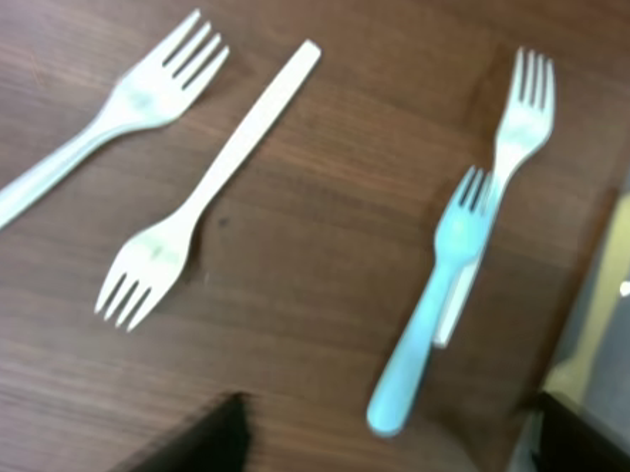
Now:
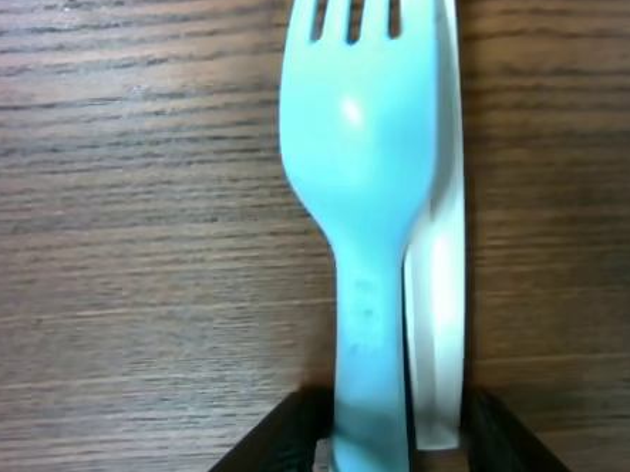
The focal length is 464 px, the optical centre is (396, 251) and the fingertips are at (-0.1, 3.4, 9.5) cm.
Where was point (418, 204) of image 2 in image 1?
[468, 261]
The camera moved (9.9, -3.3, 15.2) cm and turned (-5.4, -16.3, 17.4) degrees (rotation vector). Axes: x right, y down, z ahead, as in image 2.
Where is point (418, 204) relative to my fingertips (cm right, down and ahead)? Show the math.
In image 1: (468, 261)
Lens distortion: small
Without the rotation = (468, 261) rotated by (5.4, 16.3, -17.4) degrees = (605, 171)
Shift in x = 605 - 418 = 187 px
Pixels from centre = 605 - 396 = 209 px
Depth = (focal length × move right - pixels from centre × move ahead) / shift = (464 × 9.9 - 209 × 15.2) / 187 = (4593.6 - 3176.8) / 187 = 1416.8 / 187 = 7.6 cm
Right of the camera = (x - centre x) × depth / focal length = (418 - 396) × 7.6 / 464 = 0.4 cm
Down from the camera = (y - centre y) × depth / focal length = (204 - 251) × 7.6 / 464 = -0.8 cm
From the fingertips = (right, down, depth) - fingertips = (0.4, -0.8, 7.6) - (-0.1, 3.4, 9.5) = (0.5, -4.2, -1.9) cm
Between the fingers? no
